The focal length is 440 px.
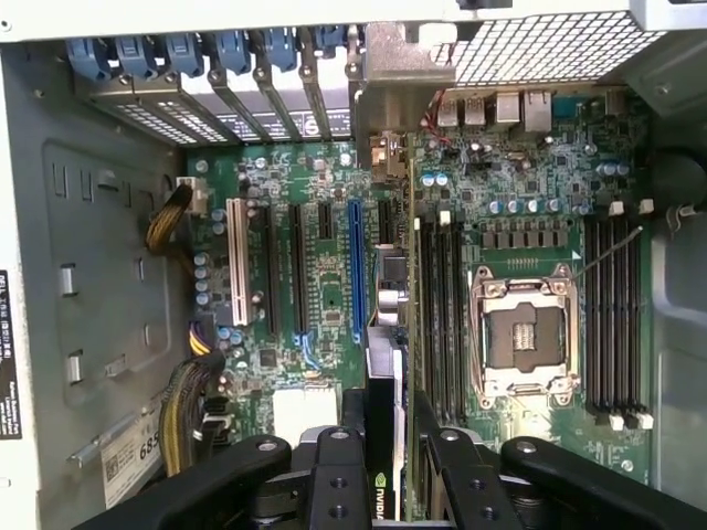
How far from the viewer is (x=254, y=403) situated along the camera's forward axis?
31.2 centimetres

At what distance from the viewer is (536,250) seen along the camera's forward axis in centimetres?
30.2

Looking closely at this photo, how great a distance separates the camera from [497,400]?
1.015 ft

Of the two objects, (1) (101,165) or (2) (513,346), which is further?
(2) (513,346)

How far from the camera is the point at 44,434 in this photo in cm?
17.0

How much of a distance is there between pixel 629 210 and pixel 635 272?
0.044 meters

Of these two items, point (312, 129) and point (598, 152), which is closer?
point (312, 129)

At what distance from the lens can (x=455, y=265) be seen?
299 millimetres

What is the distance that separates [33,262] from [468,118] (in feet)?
0.813

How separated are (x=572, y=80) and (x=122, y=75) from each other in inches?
9.59

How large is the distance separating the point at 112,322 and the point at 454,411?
0.225 metres

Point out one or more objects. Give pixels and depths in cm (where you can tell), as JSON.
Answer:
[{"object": "gpu", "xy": [387, 332]}, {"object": "open processor socket", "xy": [519, 337], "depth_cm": 30.5}]

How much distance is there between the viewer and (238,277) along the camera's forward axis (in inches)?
11.58

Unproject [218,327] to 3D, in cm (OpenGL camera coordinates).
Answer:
(-9.5, -4.1, -30.6)

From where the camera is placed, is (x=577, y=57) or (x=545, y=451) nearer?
(x=545, y=451)

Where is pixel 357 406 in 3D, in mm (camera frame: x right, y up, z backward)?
(1, -45, -144)

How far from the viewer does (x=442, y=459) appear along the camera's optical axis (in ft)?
0.344

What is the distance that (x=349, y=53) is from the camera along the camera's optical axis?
0.187m
